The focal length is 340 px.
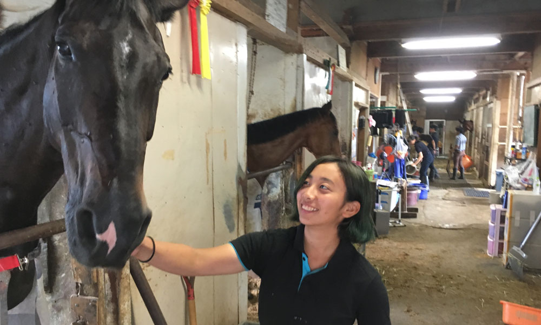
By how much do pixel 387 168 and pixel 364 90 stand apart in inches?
61.8

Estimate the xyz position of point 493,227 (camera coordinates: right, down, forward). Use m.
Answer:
(2.81, 0.81, 4.31)

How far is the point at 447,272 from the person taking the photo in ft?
12.7

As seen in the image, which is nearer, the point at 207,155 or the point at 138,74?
the point at 138,74

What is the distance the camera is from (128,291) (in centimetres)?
133

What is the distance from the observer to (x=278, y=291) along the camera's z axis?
4.00 feet

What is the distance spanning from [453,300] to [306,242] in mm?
2704

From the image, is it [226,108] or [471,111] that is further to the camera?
[471,111]

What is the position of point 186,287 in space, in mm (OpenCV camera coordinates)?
(-398, 593, 1627)

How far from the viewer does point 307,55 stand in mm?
3408

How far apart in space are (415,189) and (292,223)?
11.7ft

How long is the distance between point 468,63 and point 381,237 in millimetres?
5106

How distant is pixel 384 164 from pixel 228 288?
483cm

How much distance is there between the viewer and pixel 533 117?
5.09 meters

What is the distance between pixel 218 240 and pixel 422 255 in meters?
3.33

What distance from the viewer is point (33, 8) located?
111cm

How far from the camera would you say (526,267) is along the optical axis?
13.0 feet

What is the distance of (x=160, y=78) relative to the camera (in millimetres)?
819

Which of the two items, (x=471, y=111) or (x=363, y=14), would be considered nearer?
(x=363, y=14)

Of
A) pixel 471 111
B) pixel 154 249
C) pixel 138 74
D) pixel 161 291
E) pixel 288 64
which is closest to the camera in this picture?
pixel 138 74

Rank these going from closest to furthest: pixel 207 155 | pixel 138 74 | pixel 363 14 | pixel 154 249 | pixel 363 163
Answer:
pixel 138 74 < pixel 154 249 < pixel 207 155 < pixel 363 14 < pixel 363 163

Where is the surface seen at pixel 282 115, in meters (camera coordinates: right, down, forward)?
(0.11, -0.44, 3.22)

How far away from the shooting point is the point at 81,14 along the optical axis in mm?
724
